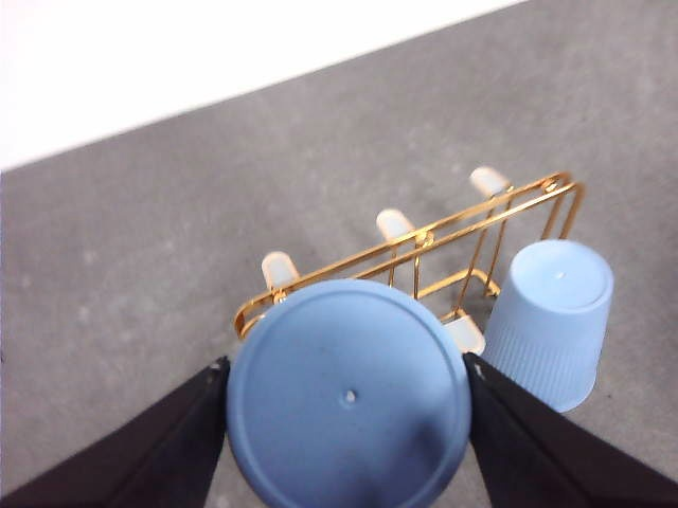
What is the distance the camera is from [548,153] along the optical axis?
57.6cm

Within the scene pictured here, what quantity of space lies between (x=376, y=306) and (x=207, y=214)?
1.500 feet

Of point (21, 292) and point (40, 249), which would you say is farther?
point (40, 249)

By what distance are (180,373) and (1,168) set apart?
1.287 feet

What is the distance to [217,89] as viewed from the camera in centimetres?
65.8

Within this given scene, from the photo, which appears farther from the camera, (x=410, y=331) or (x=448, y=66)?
(x=448, y=66)

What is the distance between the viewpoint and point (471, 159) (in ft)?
1.892

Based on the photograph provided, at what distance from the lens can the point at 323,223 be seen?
1.715 feet

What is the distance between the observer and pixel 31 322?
0.462m

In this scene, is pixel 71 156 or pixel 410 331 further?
pixel 71 156

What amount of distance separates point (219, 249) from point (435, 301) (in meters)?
0.230

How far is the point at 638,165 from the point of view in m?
0.555

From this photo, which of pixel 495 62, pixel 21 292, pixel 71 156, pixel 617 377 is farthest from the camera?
pixel 495 62

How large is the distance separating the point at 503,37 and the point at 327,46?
0.900 feet

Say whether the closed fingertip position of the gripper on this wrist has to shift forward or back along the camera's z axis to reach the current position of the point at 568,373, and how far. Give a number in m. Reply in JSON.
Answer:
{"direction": "forward", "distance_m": 0.189}

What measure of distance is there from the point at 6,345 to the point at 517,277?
45.2 centimetres

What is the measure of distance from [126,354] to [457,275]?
1.038ft

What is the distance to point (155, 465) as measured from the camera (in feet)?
0.274

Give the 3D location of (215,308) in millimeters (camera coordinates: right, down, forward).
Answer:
(-126, 52, 462)

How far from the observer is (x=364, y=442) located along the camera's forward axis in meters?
0.107

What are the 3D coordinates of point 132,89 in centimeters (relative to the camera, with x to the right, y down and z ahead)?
(-26.6, -20.6, 60.2)

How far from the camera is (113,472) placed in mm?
75

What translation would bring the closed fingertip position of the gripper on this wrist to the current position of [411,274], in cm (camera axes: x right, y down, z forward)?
(6.3, -1.0, 35.3)

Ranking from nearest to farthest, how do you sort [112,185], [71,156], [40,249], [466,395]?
[466,395] < [40,249] < [112,185] < [71,156]

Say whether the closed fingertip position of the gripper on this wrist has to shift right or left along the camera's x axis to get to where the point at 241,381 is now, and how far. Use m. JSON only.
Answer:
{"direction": "left", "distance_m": 0.025}

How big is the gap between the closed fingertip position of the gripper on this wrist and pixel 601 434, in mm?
338

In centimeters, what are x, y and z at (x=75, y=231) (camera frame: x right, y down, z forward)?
(-29.8, -2.6, 53.2)
